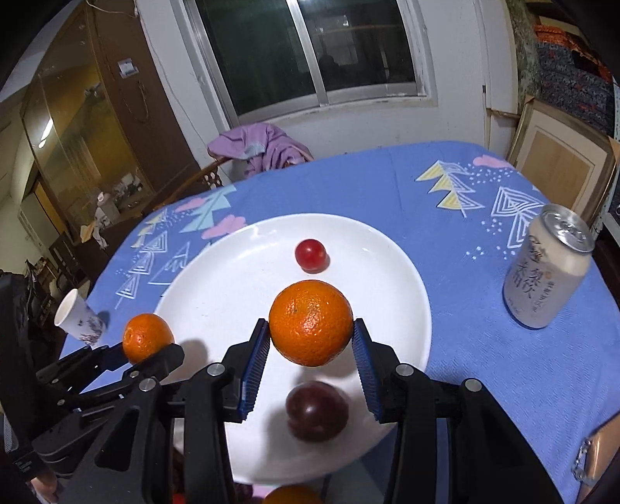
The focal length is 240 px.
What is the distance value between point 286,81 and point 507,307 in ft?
4.548

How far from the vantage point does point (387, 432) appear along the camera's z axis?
0.337ft

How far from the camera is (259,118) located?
118.1 centimetres

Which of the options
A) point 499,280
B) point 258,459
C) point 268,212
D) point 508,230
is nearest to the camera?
point 258,459

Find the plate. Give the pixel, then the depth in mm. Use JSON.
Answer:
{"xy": [217, 279], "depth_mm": 259}

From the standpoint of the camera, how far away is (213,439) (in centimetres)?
4.4

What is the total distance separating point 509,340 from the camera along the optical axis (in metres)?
0.139

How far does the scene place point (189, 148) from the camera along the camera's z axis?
46.27 inches

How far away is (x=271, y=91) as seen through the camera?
1076 mm

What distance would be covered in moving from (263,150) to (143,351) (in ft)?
3.004

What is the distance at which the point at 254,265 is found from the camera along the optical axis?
265 millimetres

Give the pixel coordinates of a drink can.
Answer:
[546,271]

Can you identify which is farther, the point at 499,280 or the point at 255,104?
the point at 255,104

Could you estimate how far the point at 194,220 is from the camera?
1.351ft

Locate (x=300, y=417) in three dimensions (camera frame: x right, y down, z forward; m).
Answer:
(-0.006, 0.085, 0.113)

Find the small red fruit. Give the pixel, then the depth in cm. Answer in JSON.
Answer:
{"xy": [310, 254], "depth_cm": 22.4}

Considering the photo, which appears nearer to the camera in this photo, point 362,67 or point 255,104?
point 362,67

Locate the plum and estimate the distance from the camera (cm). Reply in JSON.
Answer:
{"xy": [317, 411], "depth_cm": 11.3}

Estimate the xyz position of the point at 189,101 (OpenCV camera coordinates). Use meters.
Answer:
(-0.681, -0.906, 0.966)

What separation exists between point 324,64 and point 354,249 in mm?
1225

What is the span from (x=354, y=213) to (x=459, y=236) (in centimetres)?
13.5
